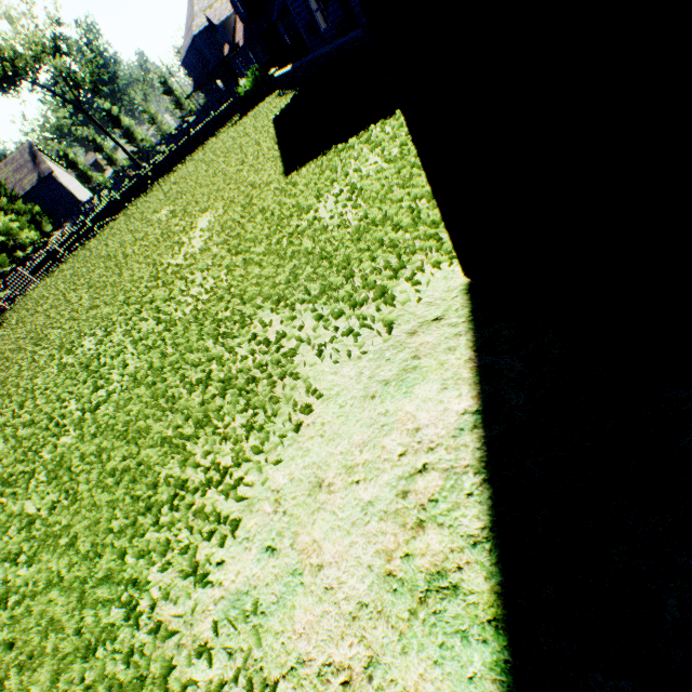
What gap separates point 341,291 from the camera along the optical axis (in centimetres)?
386

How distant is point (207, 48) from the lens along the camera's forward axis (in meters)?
43.7

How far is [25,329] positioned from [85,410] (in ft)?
38.9

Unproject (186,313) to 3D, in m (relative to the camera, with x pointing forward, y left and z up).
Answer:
(5.78, 2.66, 0.55)

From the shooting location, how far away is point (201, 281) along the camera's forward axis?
20.6 ft

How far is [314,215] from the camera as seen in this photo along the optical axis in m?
5.46

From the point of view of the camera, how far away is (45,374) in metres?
7.95

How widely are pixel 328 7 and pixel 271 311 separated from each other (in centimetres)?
1790

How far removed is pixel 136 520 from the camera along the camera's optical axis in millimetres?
3121

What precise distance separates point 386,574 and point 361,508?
39cm

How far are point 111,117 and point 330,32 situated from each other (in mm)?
66919

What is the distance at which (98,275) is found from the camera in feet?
40.4

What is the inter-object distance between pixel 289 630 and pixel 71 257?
2620cm

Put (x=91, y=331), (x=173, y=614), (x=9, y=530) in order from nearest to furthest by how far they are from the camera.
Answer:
(x=173, y=614), (x=9, y=530), (x=91, y=331)

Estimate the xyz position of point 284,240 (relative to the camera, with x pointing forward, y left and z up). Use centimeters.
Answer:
(564, 100, 172)

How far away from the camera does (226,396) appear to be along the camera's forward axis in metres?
3.73

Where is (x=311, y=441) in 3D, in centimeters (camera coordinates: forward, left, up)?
(274, 27, -76)

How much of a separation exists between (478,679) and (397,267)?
3014mm

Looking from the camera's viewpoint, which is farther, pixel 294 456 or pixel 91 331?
pixel 91 331

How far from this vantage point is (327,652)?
1.81 metres

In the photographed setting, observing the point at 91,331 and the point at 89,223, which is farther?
the point at 89,223

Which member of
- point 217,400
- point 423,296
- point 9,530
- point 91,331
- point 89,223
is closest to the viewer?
point 423,296

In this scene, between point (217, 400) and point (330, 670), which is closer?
point (330, 670)
